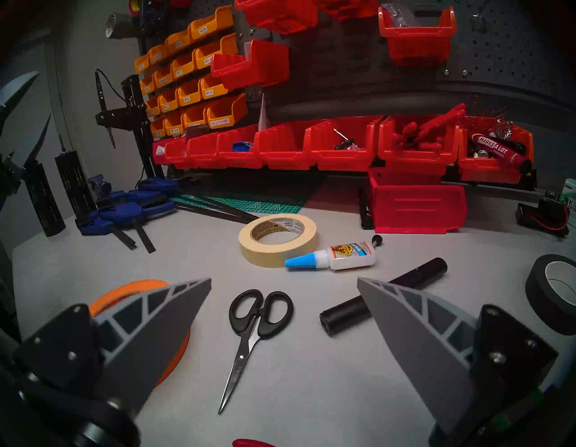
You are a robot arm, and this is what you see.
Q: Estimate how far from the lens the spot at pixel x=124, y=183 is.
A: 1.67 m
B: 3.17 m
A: A: 1.67 m
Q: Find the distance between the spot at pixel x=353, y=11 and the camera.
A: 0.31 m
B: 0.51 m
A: A: 0.31 m
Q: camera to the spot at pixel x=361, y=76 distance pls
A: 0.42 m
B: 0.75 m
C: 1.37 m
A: A: 0.42 m
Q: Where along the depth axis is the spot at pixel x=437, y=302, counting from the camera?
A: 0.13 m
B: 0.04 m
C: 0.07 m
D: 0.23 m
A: C: 0.07 m
